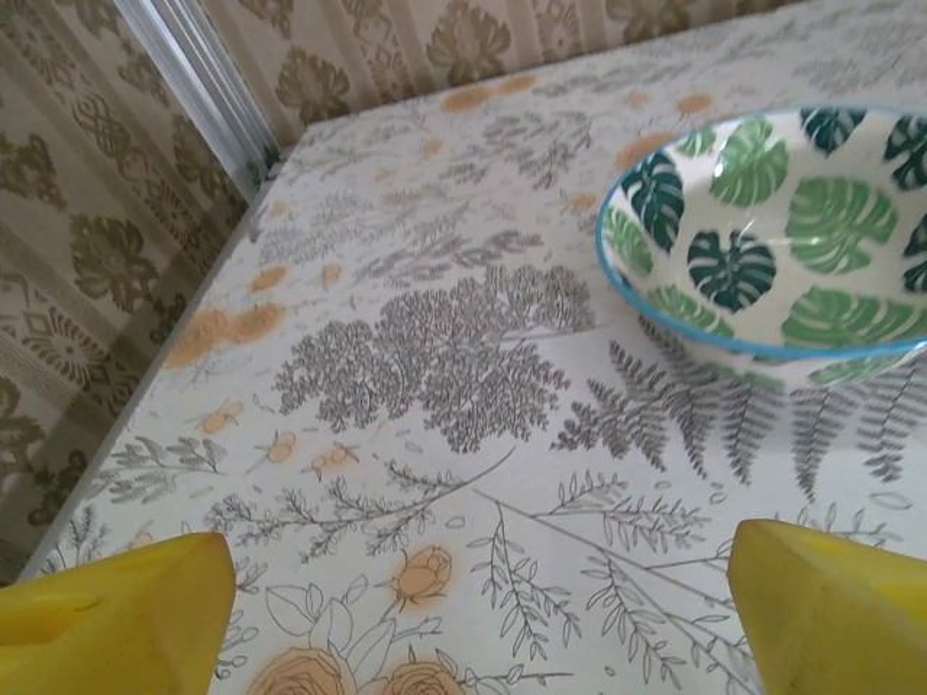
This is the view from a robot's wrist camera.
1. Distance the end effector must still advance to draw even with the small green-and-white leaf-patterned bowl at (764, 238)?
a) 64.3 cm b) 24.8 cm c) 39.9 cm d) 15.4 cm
d
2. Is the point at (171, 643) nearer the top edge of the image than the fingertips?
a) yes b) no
b
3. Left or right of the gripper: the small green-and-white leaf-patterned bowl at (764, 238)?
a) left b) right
b
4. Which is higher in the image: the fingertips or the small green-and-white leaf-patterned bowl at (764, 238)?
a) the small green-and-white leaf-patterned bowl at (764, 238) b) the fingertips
a
